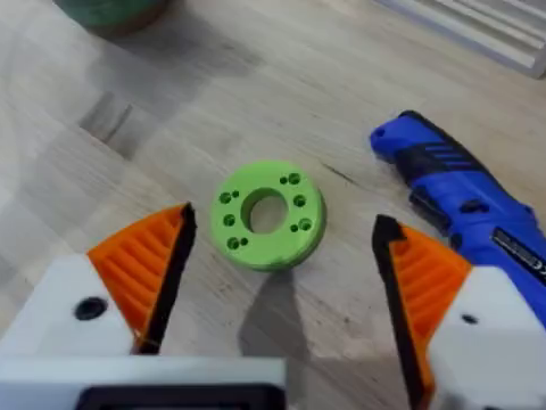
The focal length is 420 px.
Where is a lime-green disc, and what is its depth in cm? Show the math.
Position in the image: (274, 251)
Edge pixels: (211, 215), (324, 215)
Apparent size = 324 - 211 = 113 px
True size: about 9.0 cm
Distance = focal length * true size / apparent size = 420 * 9.0 / 113 = 33.5 cm
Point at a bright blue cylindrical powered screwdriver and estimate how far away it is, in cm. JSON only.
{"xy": [461, 199], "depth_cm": 27.3}
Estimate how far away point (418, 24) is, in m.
0.369
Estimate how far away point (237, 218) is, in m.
0.324
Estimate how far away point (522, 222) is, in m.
0.260
